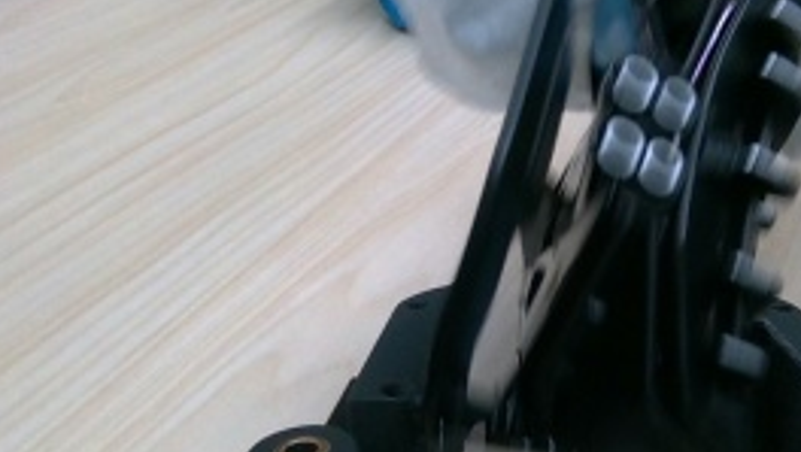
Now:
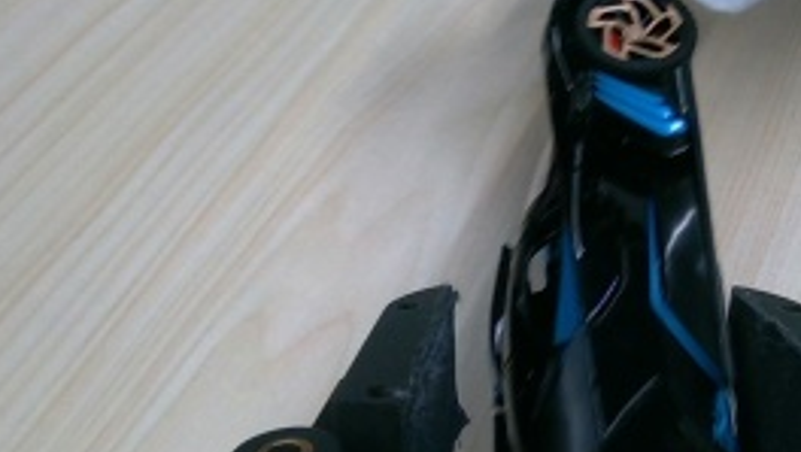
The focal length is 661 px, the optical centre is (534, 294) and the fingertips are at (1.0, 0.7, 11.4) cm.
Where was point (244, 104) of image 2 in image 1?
[283, 200]
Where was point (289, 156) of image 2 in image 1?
[316, 241]
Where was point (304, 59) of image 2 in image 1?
[337, 174]
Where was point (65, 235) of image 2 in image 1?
[118, 277]
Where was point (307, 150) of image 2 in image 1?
[331, 239]
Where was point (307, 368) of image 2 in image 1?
[312, 397]
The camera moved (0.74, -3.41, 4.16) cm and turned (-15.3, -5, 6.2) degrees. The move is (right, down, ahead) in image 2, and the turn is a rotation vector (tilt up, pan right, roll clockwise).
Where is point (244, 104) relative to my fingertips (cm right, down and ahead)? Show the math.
In image 1: (283, 200)
Lens distortion: small
With the camera's turn undone = (283, 200) rotated by (15.3, 5, -6.2) degrees = (313, 41)
Disparity in x = 313 - 244 = 69 px
Pixels from centre = 313 - 534 = -221 px
Depth = (focal length × move right - pixels from centre × move ahead) / disparity = (661 × 0.74 - (-221) × 4.16) / 69 = (489.14 - (-919.36)) / 69 = 1408.5 / 69 = 20.4 cm
Right of the camera = (x - centre x) × depth / focal length = (244 - 534) × 20.4 / 661 = -9.0 cm
Down from the camera = (y - centre y) × depth / focal length = (104 - 294) × 20.4 / 661 = -5.9 cm
From the fingertips = (right, down, depth) - fingertips = (-9.0, -5.9, 20.4) - (1.0, 0.7, 11.4) = (-10.0, -6.6, 9.0) cm
Would closing now pinch that exact spot? no
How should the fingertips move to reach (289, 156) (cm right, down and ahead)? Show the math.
In image 1: (316, 241)
Lens distortion: small
With the camera's turn undone = (316, 241) rotated by (15.3, 5, -6.2) degrees = (354, 81)
Disparity in y = 81 - 156 = -75 px
Pixels from centre = 81 - 294 = -213 px
Depth = (focal length × move down - pixels from centre × move ahead) / disparity = (661 × (-3.41) - (-213) × 4.16) / (-75) = (-2254.01 - (-886.08)) / (-75) = -1367.93 / (-75) = 18.2 cm
Right of the camera = (x - centre x) × depth / focal length = (289 - 534) × 18.2 / 661 = -6.7 cm
Down from the camera = (y - centre y) × depth / focal length = (156 - 294) × 18.2 / 661 = -3.8 cm
From the fingertips = (right, down, depth) - fingertips = (-6.7, -3.8, 18.2) - (1.0, 0.7, 11.4) = (-7.7, -4.5, 6.8) cm
Would closing now pinch that exact spot? no
